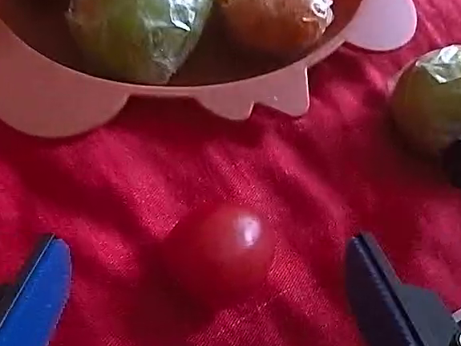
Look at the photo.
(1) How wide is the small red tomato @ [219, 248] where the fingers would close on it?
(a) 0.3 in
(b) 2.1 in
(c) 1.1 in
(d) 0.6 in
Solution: (c) 1.1 in
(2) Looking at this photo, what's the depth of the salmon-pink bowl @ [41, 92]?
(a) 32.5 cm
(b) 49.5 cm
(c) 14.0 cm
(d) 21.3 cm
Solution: (c) 14.0 cm
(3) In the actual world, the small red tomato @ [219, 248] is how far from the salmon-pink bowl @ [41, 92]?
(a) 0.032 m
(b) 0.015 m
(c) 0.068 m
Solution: (c) 0.068 m
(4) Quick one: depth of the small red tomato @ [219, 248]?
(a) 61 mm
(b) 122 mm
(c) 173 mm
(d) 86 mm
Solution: (b) 122 mm
